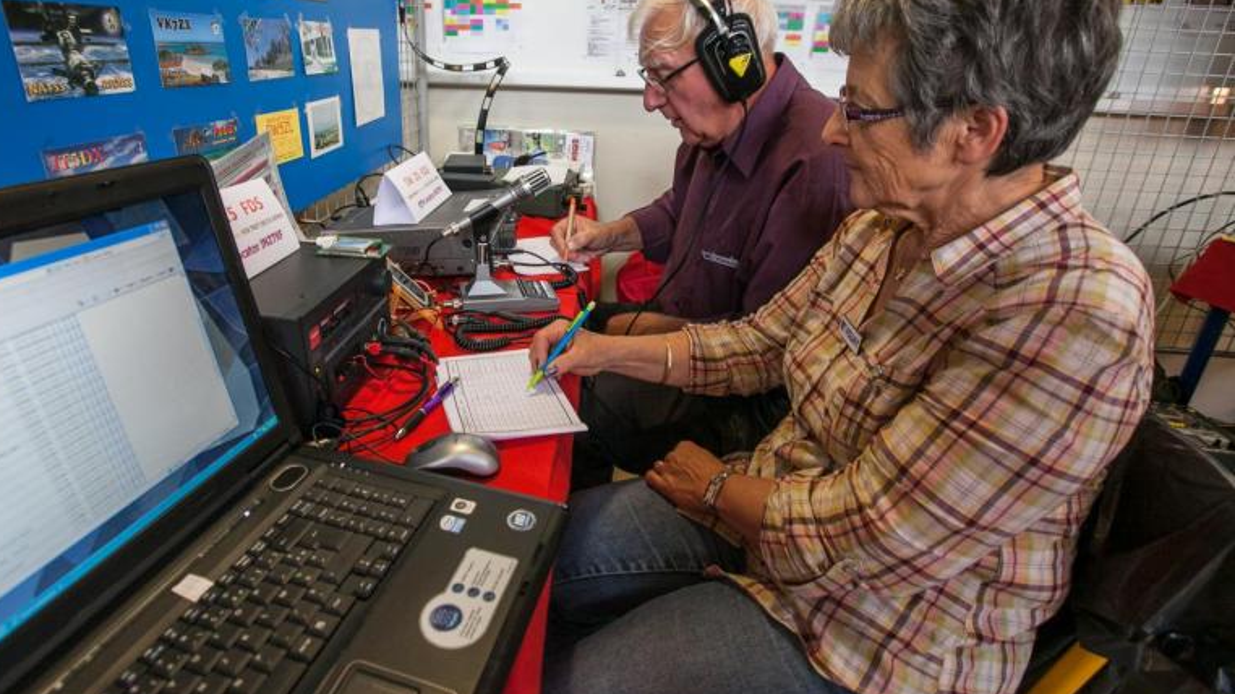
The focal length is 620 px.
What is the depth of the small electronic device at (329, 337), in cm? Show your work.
Edge pixels: (311, 243), (311, 432)
Physical size ≈ 24.0 cm
Size in pixels = 432 - 243 = 189 px
Depth = focal length * physical size / size in pixels = 620 * 24.0 / 189 = 78.7 cm
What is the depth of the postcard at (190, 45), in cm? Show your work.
Edge pixels: (154, 48), (227, 48)
Physical size ≈ 11.0 cm
Size in pixels = 227 - 154 = 73 px
Depth = focal length * physical size / size in pixels = 620 * 11.0 / 73 = 93.4 cm
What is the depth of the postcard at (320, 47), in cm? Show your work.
Edge pixels: (314, 20), (322, 74)
Physical size ≈ 11.8 cm
Size in pixels = sqrt((322 - 314)^2 + (74 - 20)^2) = 55 px
Depth = focal length * physical size / size in pixels = 620 * 11.8 / 55 = 133.0 cm
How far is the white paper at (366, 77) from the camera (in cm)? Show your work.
Edge pixels: (364, 28), (370, 122)
Physical size ≈ 24.3 cm
Size in pixels = sqrt((370 - 364)^2 + (122 - 28)^2) = 94 px
Depth = focal length * physical size / size in pixels = 620 * 24.3 / 94 = 160.3 cm
